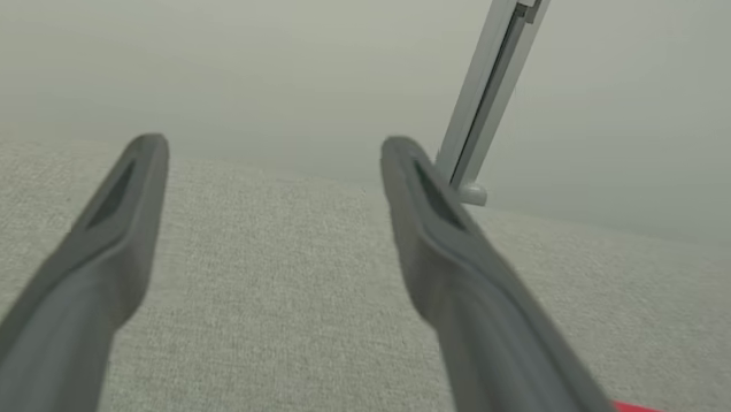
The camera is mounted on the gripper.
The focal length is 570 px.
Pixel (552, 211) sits 846 millimeters from the camera.
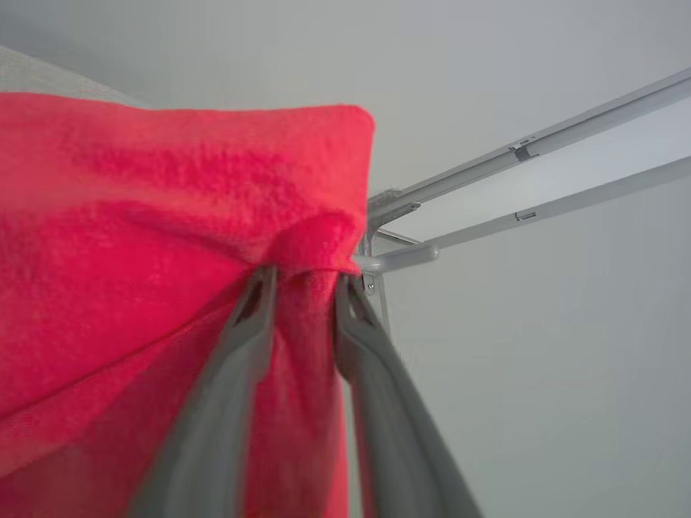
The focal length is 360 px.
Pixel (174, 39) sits 421 millimeters from the camera.
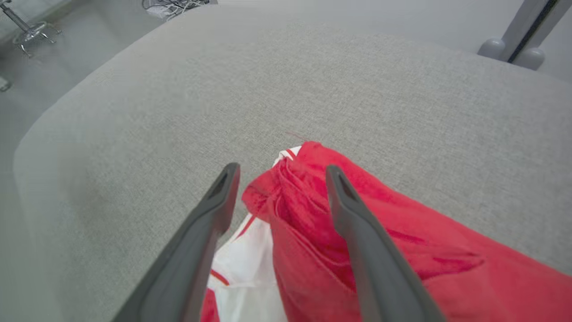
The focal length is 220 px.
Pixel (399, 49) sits 267 millimeters from the camera.
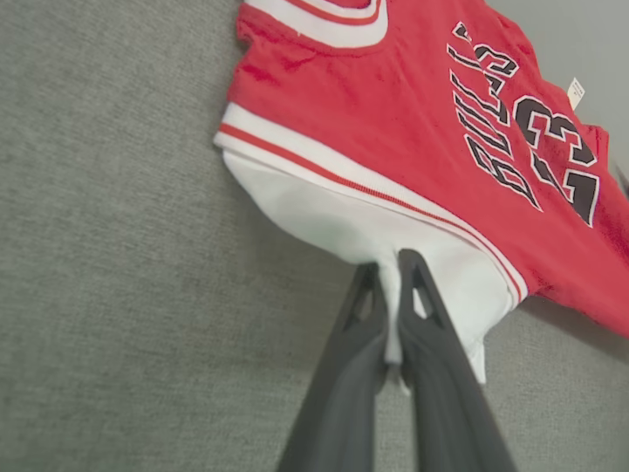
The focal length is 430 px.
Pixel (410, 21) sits 268 millimeters from the camera.
